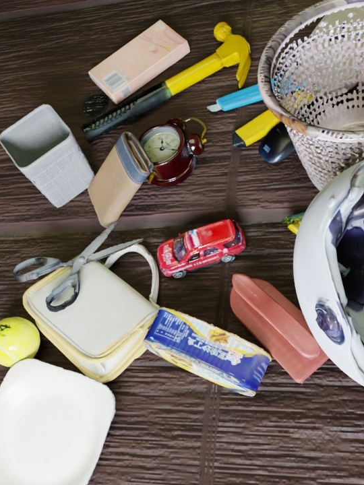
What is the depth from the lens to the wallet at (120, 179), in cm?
88.0
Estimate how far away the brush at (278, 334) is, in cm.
72.5
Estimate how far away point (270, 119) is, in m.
0.91
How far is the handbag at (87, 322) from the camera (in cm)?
80.9
